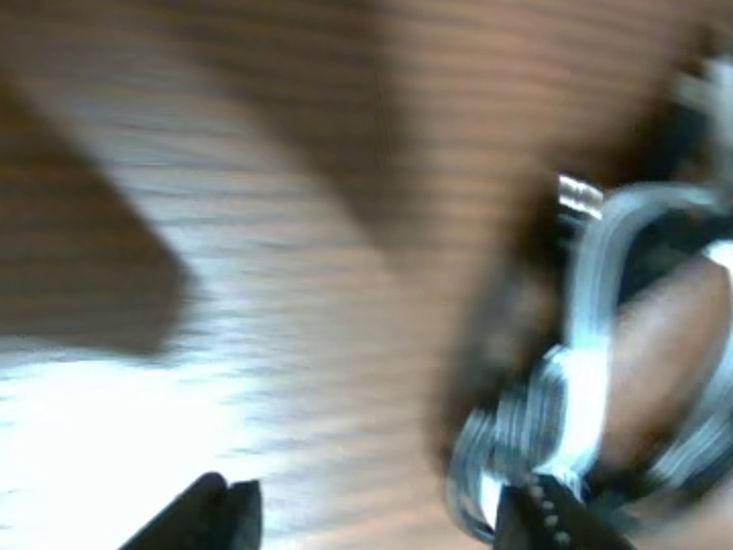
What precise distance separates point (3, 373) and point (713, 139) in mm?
138

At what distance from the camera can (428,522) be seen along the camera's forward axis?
164 millimetres

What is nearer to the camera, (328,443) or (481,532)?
(328,443)

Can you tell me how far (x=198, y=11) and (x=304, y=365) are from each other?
0.062 meters

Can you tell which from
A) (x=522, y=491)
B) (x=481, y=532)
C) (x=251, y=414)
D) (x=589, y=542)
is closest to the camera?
(x=589, y=542)

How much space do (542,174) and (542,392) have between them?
0.051 metres

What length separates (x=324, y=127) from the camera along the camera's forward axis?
4.00 inches

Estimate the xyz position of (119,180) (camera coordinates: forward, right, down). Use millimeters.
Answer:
(90, -34, -13)

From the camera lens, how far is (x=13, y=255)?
8.8cm

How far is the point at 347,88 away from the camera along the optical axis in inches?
3.94

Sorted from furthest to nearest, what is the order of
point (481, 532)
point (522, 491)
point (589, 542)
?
1. point (481, 532)
2. point (522, 491)
3. point (589, 542)

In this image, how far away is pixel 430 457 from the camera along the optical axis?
152mm

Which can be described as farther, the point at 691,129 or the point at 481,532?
the point at 481,532

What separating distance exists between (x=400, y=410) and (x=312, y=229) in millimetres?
50

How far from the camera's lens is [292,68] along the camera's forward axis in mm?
95

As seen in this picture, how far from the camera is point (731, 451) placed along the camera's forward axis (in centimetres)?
20.5

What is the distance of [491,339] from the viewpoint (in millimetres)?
142

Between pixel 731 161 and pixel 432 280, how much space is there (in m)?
0.071

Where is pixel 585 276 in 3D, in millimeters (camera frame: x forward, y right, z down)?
(126, 42, 0)

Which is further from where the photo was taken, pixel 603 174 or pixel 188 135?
pixel 603 174

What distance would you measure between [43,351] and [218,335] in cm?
2.6

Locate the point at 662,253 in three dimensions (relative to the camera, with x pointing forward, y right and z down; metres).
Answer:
(0.130, 0.059, -0.004)

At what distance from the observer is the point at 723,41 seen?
0.135 m
